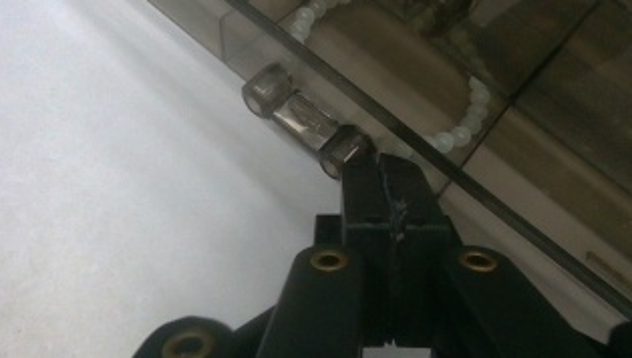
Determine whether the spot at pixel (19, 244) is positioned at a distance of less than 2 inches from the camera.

nope

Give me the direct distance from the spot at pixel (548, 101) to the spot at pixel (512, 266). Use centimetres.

~4 centimetres

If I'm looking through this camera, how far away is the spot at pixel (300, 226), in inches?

~5 inches

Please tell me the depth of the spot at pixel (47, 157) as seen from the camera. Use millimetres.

~117 millimetres

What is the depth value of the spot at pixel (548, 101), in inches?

~4 inches

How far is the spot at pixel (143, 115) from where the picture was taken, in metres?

~0.12 metres

